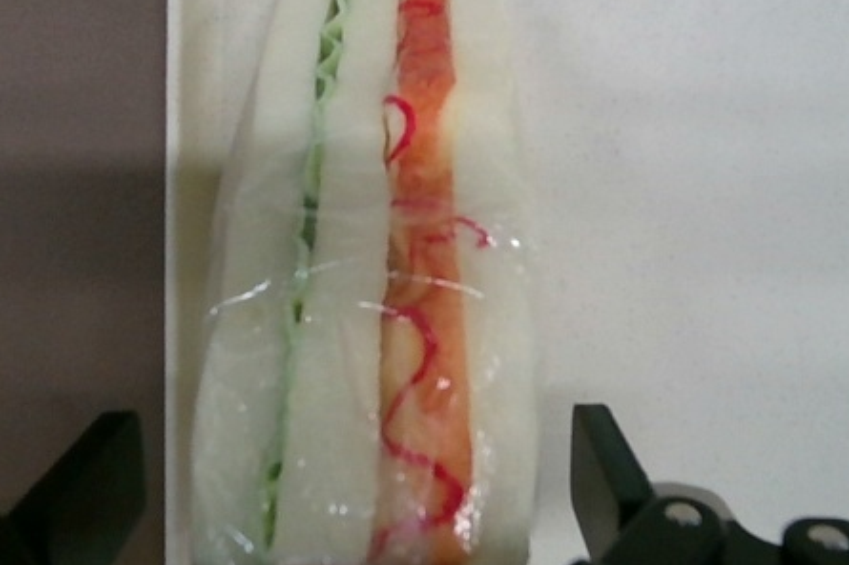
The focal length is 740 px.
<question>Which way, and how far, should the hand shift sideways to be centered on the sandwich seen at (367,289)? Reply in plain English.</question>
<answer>I'd say 4 mm to the left.</answer>
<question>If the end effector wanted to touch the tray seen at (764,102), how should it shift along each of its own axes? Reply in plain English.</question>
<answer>It's 93 mm to the right, 68 mm up and 45 mm forward in the gripper's frame.</answer>
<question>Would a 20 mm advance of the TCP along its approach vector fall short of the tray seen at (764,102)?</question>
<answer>Yep.</answer>
